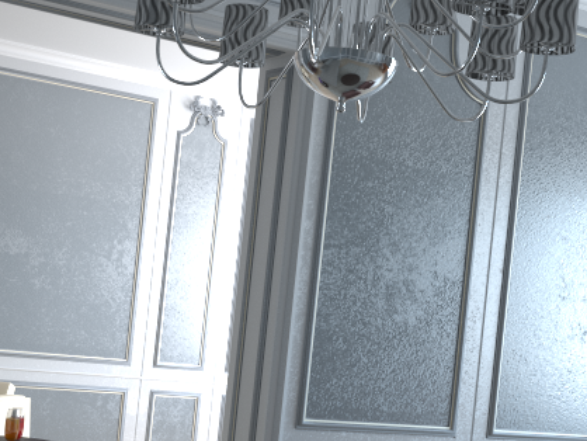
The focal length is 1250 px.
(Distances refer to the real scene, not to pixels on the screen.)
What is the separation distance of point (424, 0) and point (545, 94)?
8.23ft

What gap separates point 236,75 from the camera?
834 centimetres

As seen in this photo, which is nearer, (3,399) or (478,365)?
(478,365)

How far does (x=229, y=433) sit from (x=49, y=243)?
3.54 metres

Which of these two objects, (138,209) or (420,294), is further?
(138,209)

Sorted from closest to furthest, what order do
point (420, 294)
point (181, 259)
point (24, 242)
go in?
point (420, 294), point (24, 242), point (181, 259)

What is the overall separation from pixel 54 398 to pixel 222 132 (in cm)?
223

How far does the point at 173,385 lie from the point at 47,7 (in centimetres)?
458

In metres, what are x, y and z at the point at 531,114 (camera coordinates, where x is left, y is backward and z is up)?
(-1.03, -5.52, 0.45)

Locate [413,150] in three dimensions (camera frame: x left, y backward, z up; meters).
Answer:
(-0.49, -5.15, 0.28)

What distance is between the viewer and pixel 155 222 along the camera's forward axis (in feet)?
28.1

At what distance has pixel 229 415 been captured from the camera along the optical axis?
4963mm

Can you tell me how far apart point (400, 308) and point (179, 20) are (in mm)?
2463

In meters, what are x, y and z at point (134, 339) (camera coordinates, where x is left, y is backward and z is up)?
(1.09, -8.47, -0.81)

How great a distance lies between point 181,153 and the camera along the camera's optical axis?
8703 mm

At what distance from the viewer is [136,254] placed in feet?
27.8

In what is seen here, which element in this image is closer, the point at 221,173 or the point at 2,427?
the point at 2,427

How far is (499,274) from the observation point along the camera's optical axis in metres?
5.41

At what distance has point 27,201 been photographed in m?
8.04

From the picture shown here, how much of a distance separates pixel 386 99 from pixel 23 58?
145 inches

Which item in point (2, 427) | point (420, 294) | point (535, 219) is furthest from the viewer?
point (2, 427)

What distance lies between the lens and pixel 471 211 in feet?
17.5

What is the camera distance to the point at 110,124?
8393 mm
